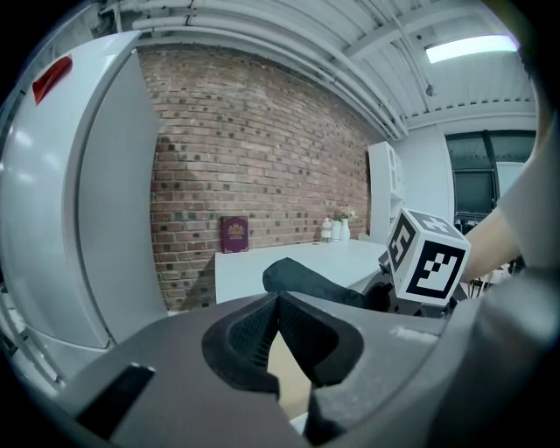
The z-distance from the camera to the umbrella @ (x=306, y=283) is 0.17 m.
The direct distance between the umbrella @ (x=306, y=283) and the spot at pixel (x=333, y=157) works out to 1.42 m.
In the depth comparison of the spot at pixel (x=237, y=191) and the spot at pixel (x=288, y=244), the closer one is the spot at pixel (x=237, y=191).
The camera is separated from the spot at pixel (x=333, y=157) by 1.24 m.
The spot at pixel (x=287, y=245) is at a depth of 1.02 m.
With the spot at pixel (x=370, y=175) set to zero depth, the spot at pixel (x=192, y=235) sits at -0.83 m.
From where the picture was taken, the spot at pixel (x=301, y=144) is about 1.03 m away.
